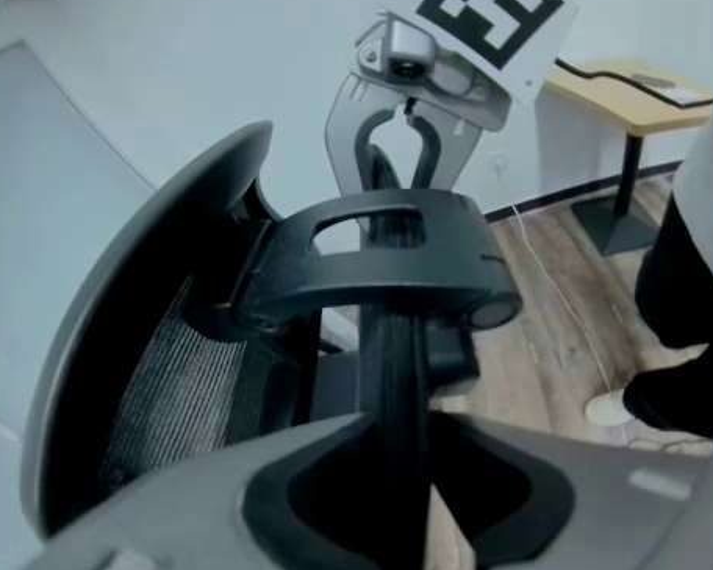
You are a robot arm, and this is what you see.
Operator: Say which is nearer to the lens: the point at (476,108) or the point at (549,113).
Robot: point at (476,108)
Operator: What is the depth value of the point at (358,86)? (Unit: cm) No need to be exact.
Robot: 12
Operator: How much distance lies between the point at (558,210) and the point at (296,116), point to point? (Unit: cm) No need to be exact.
Robot: 137
